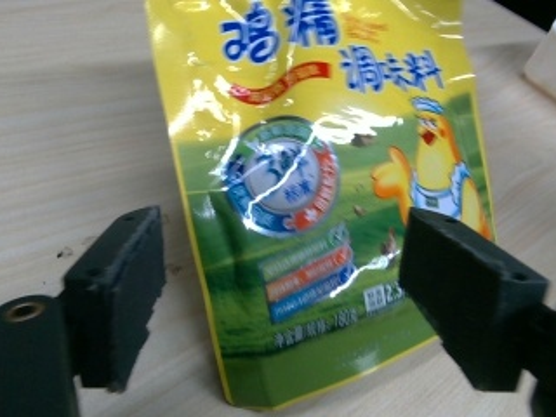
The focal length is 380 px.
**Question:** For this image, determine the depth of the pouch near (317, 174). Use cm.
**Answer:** 13.8 centimetres

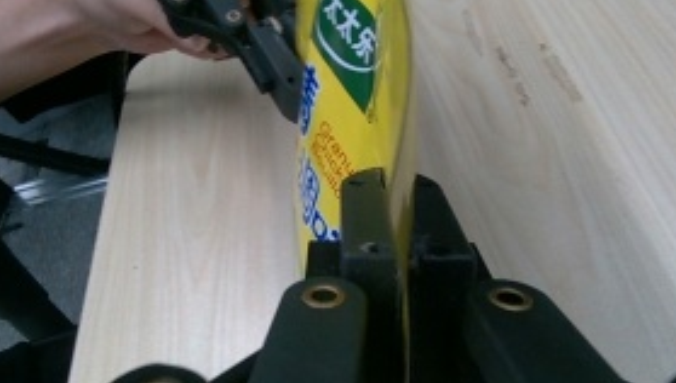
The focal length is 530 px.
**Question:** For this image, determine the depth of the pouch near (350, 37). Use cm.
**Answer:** 11.3 centimetres

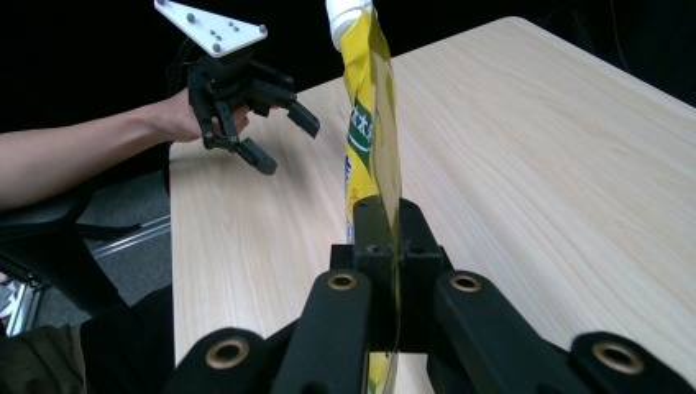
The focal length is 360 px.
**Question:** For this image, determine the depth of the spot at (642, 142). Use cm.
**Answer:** 37.5 centimetres

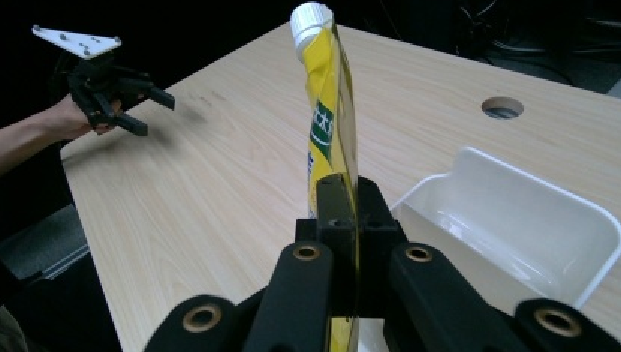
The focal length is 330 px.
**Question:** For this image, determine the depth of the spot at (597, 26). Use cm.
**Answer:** 146.3 centimetres

